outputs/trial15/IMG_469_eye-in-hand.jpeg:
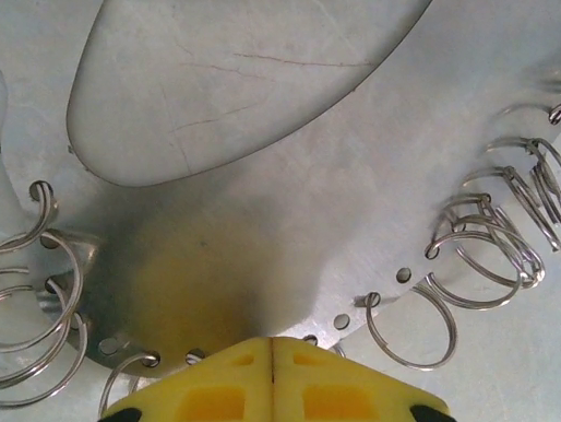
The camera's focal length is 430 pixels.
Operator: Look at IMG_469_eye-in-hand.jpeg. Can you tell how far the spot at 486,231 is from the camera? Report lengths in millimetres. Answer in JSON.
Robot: {"result_mm": 117}
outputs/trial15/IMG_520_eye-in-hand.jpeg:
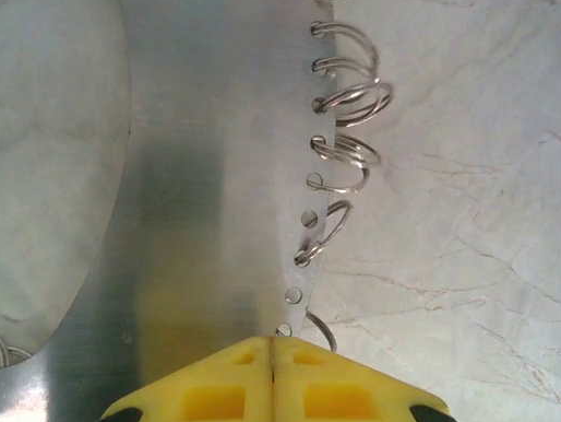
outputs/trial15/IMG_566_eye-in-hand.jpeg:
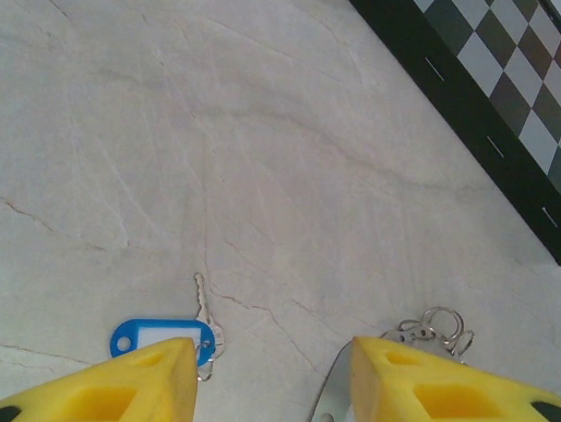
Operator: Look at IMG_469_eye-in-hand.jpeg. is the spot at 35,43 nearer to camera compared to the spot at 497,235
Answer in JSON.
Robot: {"result": true}
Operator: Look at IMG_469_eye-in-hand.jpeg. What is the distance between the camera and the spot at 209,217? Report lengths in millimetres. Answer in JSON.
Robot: {"result_mm": 95}
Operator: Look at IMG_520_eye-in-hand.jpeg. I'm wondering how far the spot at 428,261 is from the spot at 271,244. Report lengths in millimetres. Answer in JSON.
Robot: {"result_mm": 57}
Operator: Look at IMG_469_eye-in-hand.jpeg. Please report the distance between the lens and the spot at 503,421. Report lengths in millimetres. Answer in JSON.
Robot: {"result_mm": 138}
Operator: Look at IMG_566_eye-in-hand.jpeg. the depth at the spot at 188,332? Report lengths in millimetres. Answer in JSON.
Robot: {"result_mm": 209}
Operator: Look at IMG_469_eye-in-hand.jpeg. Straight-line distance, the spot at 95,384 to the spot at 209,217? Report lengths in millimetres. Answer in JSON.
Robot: {"result_mm": 46}
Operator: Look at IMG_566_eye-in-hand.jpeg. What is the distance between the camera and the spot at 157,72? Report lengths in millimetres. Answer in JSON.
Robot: {"result_mm": 231}
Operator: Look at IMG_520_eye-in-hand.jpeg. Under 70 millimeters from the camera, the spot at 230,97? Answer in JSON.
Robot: {"result": false}
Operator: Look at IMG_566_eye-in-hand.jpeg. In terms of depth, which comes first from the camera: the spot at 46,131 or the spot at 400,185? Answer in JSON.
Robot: {"result": "spot at 46,131"}
